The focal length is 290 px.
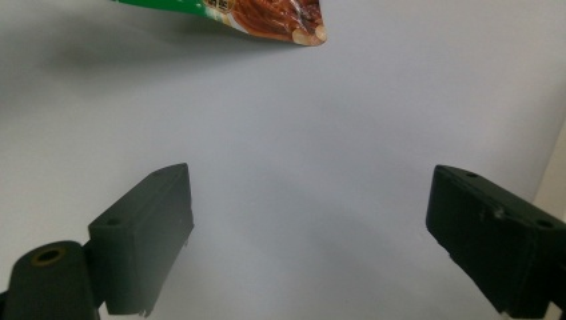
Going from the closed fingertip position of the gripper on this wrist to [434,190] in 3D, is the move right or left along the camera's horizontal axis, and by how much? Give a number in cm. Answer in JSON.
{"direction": "right", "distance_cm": 4.1}

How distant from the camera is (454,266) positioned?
0.144 m

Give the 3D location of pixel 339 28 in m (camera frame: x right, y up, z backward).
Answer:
(0.049, 0.112, -0.246)

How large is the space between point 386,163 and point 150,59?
0.673ft

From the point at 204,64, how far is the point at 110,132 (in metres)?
0.088

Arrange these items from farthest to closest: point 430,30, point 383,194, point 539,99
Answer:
1. point 430,30
2. point 539,99
3. point 383,194

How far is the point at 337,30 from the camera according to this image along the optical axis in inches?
9.66

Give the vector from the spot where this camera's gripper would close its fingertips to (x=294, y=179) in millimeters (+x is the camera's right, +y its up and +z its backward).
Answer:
(-2, -5, -63)

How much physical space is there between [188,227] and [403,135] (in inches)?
5.76

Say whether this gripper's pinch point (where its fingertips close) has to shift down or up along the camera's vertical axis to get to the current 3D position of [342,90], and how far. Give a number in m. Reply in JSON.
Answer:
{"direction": "up", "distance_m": 0.057}

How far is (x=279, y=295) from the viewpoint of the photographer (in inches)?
5.63

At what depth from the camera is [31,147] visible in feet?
0.666

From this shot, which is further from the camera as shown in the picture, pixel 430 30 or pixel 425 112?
pixel 430 30

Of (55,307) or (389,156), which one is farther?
(389,156)

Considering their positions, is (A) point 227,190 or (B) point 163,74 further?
(B) point 163,74

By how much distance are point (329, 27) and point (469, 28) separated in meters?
0.114

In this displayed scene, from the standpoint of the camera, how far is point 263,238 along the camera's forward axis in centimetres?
15.8

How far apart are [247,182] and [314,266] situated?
2.45 inches

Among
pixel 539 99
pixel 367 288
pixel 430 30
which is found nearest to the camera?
pixel 367 288

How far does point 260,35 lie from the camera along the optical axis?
23.3 cm

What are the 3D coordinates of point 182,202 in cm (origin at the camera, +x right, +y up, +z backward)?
(-3.2, -1.3, -9.2)

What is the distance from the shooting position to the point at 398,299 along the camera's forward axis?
13.8 cm

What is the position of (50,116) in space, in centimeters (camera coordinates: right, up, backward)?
(-17.5, 3.2, -21.6)

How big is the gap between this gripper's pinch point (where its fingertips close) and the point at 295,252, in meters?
0.059

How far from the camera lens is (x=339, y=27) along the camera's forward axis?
0.811 ft

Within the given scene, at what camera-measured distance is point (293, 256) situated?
0.499 ft

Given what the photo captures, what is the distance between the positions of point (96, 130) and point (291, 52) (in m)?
0.157
